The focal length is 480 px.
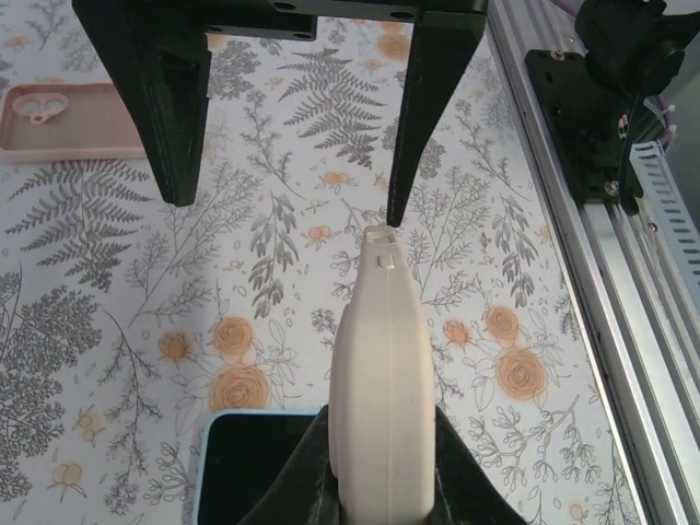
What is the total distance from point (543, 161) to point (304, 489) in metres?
0.455

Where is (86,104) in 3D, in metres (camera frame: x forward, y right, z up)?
(0.412, -0.224, 0.135)

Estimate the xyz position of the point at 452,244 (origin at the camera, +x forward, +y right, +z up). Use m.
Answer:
(0.395, 0.086, 0.015)

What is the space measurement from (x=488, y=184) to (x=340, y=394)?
0.401 metres

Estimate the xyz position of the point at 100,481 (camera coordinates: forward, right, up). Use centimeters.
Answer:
(28.7, -14.8, -13.1)

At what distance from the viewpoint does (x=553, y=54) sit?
50.9 cm

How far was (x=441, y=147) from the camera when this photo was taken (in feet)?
1.456

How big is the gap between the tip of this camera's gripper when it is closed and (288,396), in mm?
239

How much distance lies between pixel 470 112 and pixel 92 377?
1.314 feet

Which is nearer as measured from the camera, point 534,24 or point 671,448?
point 671,448

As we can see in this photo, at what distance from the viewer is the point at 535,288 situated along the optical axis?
385mm

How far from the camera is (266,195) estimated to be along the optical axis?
1.297ft

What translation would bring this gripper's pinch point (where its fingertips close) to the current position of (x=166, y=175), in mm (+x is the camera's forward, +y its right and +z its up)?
(95, -78, 69)

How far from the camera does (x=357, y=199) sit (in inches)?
15.91

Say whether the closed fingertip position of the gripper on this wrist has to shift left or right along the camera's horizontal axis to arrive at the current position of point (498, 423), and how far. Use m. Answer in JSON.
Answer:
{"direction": "right", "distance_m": 0.099}

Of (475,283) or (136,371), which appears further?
(475,283)

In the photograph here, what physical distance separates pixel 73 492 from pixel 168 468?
53 millimetres

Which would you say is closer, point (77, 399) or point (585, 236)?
point (77, 399)

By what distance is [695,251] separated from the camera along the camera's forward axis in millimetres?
419

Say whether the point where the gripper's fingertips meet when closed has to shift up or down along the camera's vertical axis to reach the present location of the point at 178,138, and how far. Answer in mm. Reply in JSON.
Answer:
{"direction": "up", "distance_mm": 84}

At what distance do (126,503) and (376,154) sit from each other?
0.322 meters

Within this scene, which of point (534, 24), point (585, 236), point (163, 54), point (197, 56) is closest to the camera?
point (163, 54)

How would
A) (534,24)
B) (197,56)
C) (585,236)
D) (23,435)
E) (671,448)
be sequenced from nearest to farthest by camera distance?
(197,56) < (23,435) < (671,448) < (585,236) < (534,24)

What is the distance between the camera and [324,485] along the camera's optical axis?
0.214 feet

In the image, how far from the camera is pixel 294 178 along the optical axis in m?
0.407

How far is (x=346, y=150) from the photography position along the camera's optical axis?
1.402ft

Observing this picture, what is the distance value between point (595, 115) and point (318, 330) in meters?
0.325
